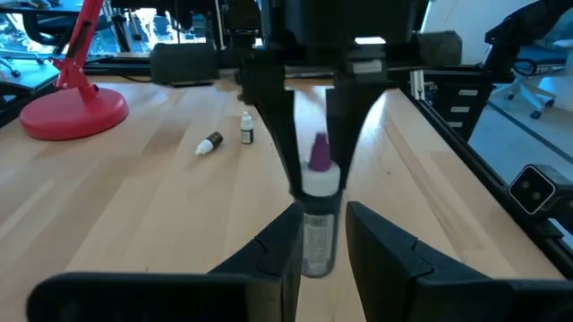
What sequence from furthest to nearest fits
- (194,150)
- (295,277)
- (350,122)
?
(194,150) → (350,122) → (295,277)

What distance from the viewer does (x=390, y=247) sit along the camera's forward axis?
6.8 centimetres

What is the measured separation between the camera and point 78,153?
0.405 meters

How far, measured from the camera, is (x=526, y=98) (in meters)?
2.590

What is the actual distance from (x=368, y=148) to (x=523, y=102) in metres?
3.035

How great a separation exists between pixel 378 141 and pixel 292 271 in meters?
0.411

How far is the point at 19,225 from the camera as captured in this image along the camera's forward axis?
0.975ft

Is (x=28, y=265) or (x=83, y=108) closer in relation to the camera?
(x=28, y=265)

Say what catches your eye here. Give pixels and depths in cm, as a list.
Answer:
- bottle [319,210]: 19.5 cm
- white collar [319,182]: 19.2 cm

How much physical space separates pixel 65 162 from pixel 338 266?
1.244 ft

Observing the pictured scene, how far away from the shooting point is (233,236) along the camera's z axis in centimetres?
29.7

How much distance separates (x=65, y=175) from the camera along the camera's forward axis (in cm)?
36.4

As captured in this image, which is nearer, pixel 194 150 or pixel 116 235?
pixel 116 235

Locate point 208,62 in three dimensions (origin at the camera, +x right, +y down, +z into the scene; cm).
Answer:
(-4.2, -5.4, 15.2)

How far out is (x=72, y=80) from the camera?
45.3 cm

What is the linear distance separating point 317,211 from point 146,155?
30.9 centimetres

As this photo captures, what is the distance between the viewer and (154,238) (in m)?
0.291

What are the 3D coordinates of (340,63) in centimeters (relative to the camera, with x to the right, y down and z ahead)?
(3.1, -6.1, 17.3)
